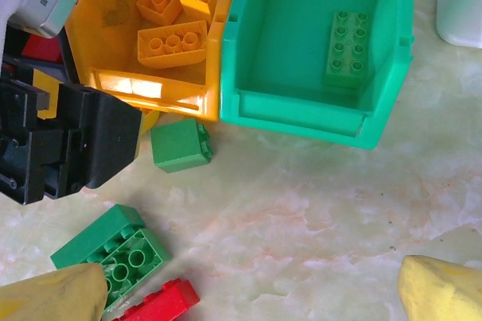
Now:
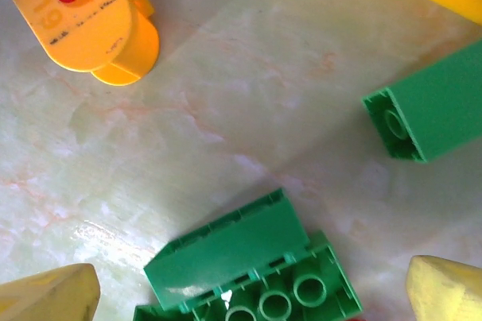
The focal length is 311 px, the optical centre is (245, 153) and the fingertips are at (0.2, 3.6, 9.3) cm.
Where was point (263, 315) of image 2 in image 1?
[114, 279]
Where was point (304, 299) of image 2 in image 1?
[134, 264]
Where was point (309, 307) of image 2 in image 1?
[137, 267]
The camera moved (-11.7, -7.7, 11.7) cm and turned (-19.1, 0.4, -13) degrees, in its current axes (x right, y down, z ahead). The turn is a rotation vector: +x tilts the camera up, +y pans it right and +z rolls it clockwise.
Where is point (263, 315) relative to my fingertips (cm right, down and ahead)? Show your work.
Match in image 1: (114, 279)
Lens distortion: small
Corrected for the turn = (114, 279) rotated by (19.1, -0.4, 13) degrees = (107, 140)
Parallax in y = 140 - 315 = -175 px
Pixels from centre = 140 - 153 = -13 px
Depth = (focal length * move down - pixels from centre * move ahead) / parallax = (311 * (-7.7) - (-13) * 11.7) / (-175) = (-2394.7 - (-152.1)) / (-175) = -2242.6 / (-175) = 12.8 cm
Right of the camera = (x - centre x) * depth / focal length = (263 - 245) * 12.8 / 311 = 0.7 cm
Down from the camera = (y - centre y) * depth / focal length = (315 - 153) * 12.8 / 311 = 6.7 cm
Offset = (right, down, depth) - fingertips = (0.7, 6.7, 12.8) - (0.2, 3.6, 9.3) = (0.5, 3.1, 3.5) cm
Would closing now pinch that exact spot? no
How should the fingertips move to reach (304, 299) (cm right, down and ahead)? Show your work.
Match in image 1: (134, 264)
Lens distortion: small
Corrected for the turn = (134, 264) rotated by (19.1, -0.4, 13) degrees = (127, 131)
Parallax in x = 127 - 304 = -177 px
Pixels from centre = 127 - 245 = -118 px
Depth = (focal length * move right - pixels from centre * move ahead) / parallax = (311 * (-11.7) - (-118) * 11.7) / (-177) = (-3638.7 - (-1380.6)) / (-177) = -2258.1 / (-177) = 12.8 cm
Right of the camera = (x - centre x) * depth / focal length = (304 - 245) * 12.8 / 311 = 2.4 cm
Down from the camera = (y - centre y) * depth / focal length = (299 - 153) * 12.8 / 311 = 6.0 cm
Offset = (right, down, depth) - fingertips = (2.4, 6.0, 12.8) - (0.2, 3.6, 9.3) = (2.2, 2.4, 3.5) cm
Would closing now pinch that exact spot? no
